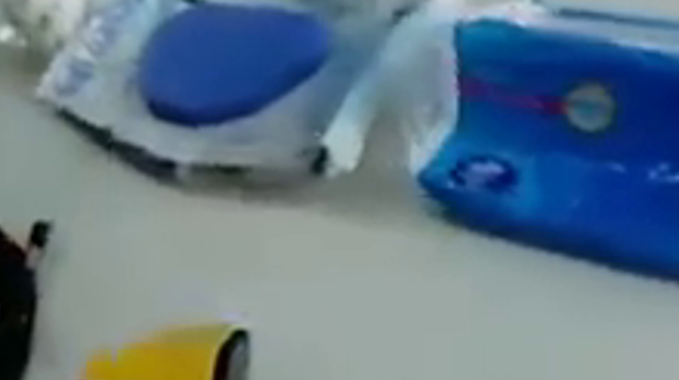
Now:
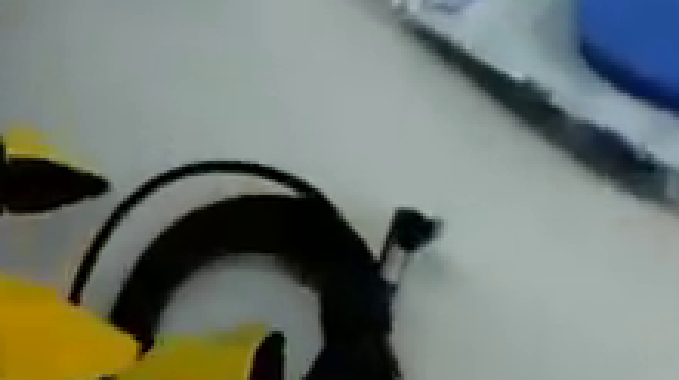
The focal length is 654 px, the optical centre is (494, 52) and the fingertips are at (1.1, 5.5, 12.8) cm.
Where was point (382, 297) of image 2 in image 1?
[28, 281]
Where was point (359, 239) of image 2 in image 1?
[14, 247]
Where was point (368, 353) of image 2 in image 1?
[16, 310]
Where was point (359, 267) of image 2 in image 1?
[15, 265]
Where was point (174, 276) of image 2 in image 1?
out of view
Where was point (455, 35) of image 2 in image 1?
[71, 106]
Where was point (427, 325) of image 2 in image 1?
[54, 293]
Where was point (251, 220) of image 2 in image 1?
out of view
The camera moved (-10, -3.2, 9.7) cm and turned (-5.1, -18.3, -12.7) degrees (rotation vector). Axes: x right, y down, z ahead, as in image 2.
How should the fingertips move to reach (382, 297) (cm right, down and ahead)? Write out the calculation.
Same point in image 1: (28, 281)
Lens distortion: too large to triangulate
Depth ≈ 16.5 cm
Right of the camera ≈ -3.0 cm
Down from the camera ≈ 6.6 cm
From the fingertips = (right, down, depth) - fingertips = (-3.0, 6.6, 16.5) - (1.1, 5.5, 12.8) = (-4.1, 1.1, 3.7) cm
Between the fingers? no
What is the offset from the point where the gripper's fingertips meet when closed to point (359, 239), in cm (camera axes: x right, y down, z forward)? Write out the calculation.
Same point in image 1: (14, 247)
Lens distortion: too large to triangulate
Depth ≈ 18.3 cm
Right of the camera ≈ -3.9 cm
Down from the camera ≈ 5.5 cm
From the fingertips = (right, down, depth) - fingertips = (-3.9, 5.5, 18.3) - (1.1, 5.5, 12.8) = (-5.0, 0.0, 5.5) cm
Between the fingers? no
